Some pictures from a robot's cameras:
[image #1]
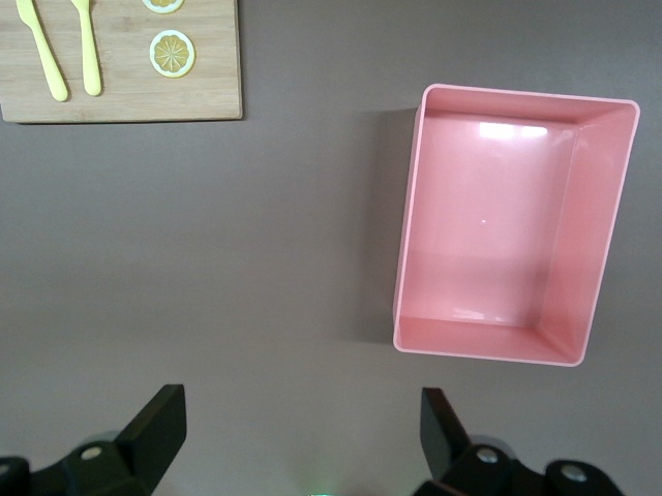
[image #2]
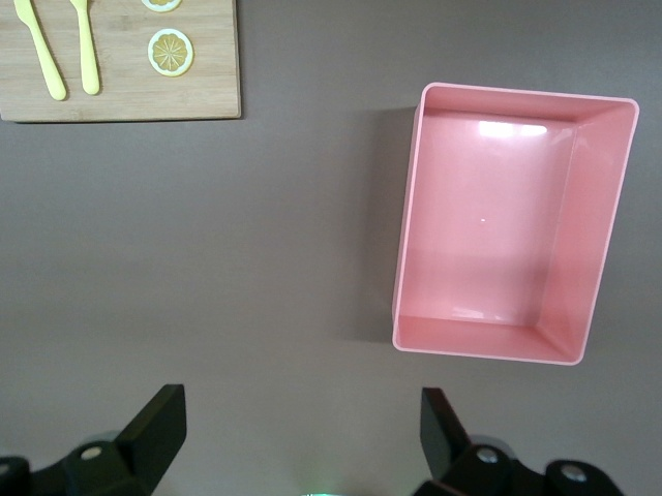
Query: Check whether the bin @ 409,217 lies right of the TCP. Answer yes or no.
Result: yes
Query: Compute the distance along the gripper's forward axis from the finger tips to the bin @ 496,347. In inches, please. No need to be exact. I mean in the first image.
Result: 14 inches
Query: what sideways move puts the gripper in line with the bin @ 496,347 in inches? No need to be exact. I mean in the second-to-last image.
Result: right 9 inches
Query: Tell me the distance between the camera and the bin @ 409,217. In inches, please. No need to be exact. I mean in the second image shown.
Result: 19 inches
